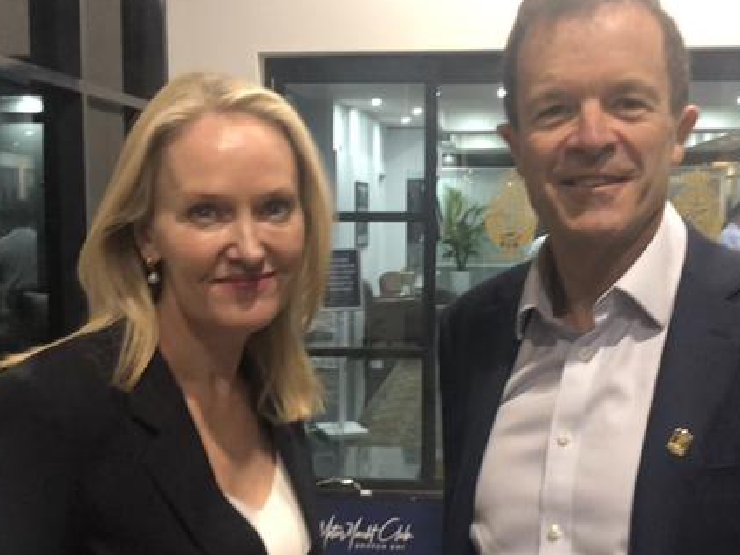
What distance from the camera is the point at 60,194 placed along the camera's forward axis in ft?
13.1

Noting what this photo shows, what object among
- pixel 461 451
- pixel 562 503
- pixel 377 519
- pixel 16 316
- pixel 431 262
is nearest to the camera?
pixel 562 503

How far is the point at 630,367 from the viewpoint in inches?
45.9

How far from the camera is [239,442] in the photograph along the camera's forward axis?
4.68ft

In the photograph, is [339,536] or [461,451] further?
[339,536]

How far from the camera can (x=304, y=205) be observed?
55.3 inches

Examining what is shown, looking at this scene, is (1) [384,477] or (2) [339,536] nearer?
(2) [339,536]

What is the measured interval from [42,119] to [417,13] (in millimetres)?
1938

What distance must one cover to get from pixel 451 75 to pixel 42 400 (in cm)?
359

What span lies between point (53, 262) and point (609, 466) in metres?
3.47

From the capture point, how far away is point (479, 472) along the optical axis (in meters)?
1.30

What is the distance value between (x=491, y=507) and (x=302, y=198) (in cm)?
60

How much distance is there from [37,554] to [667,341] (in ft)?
3.00

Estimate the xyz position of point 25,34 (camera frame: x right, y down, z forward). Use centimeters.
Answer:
(-154, -109, 366)

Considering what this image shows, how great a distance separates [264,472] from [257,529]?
0.14 metres

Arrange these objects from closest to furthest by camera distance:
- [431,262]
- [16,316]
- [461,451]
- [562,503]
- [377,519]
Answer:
1. [562,503]
2. [461,451]
3. [377,519]
4. [16,316]
5. [431,262]

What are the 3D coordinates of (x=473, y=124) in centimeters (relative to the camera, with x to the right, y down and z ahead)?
(59, -86, 449)

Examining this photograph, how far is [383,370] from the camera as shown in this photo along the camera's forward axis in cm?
468

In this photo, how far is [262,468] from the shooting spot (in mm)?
1440

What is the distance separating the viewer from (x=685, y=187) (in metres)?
4.35

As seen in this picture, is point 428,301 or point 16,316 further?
point 428,301

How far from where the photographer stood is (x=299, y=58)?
4420 millimetres

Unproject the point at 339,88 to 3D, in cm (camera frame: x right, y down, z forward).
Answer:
(-17, -106, 452)
